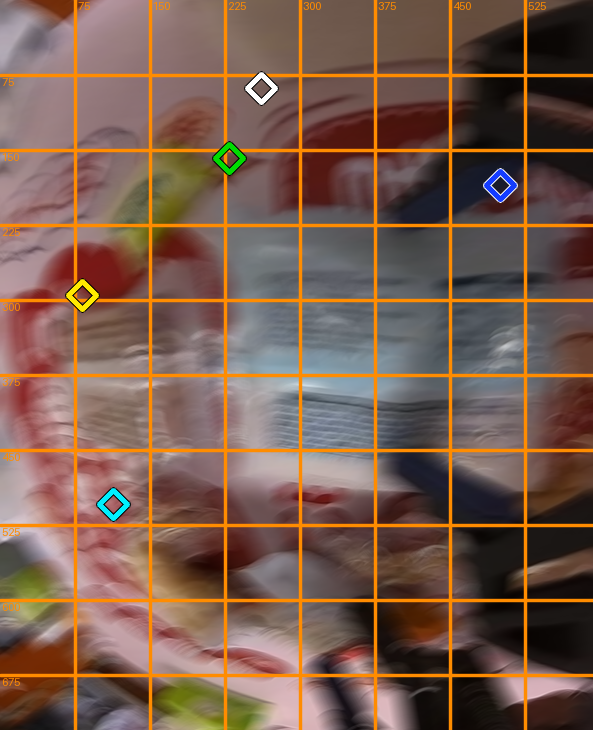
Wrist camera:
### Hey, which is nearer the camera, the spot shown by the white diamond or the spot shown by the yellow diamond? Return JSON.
{"answer": "spot shown by the white diamond"}

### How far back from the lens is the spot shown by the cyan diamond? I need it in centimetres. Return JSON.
{"answer_cm": 20.5}

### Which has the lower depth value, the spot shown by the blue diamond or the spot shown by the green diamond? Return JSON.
{"answer": "spot shown by the blue diamond"}

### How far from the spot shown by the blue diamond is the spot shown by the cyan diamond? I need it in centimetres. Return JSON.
{"answer_cm": 28.8}

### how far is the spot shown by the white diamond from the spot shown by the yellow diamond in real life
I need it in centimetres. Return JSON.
{"answer_cm": 17.3}

